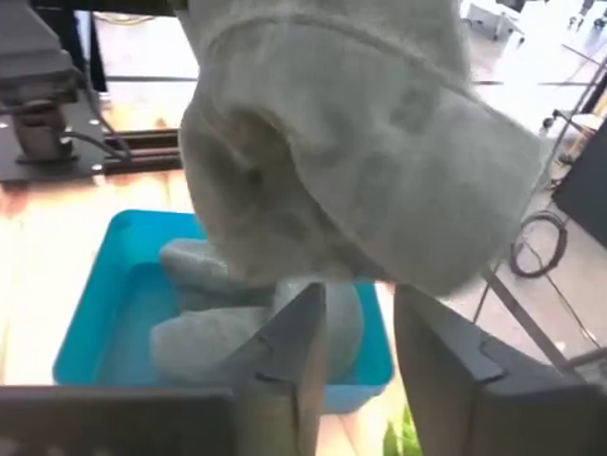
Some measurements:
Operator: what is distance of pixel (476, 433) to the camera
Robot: Estimated at 0.060 m.
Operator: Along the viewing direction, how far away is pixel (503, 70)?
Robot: Somewhere near 3.695 m.
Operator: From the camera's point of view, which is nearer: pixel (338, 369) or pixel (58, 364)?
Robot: Looks like pixel (58, 364).
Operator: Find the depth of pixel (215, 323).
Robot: Pixel (215, 323) sits about 0.343 m away.
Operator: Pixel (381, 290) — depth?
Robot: Pixel (381, 290) sits about 0.474 m away.
